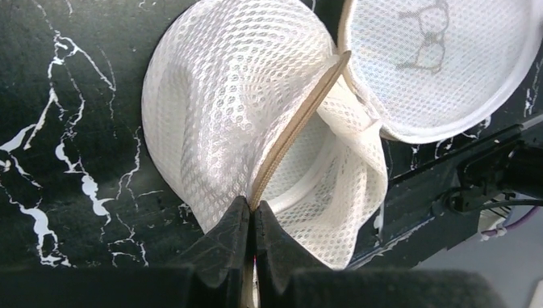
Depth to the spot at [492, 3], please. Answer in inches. 10.9 inches
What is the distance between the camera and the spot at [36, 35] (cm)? 17.7 centimeters
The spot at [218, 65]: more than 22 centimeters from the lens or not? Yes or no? No
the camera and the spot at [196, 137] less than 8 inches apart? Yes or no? Yes
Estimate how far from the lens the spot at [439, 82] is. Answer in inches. 11.5 inches
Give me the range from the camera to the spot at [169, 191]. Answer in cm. 23.6 centimeters
